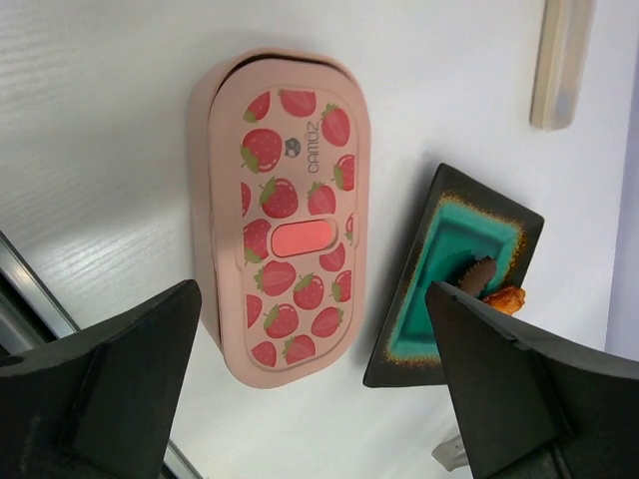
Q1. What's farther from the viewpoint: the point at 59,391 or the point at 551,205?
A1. point at 551,205

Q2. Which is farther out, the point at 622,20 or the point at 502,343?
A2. point at 622,20

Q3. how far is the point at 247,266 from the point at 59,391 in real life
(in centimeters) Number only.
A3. 14.3

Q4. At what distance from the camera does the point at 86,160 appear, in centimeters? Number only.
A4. 20.1

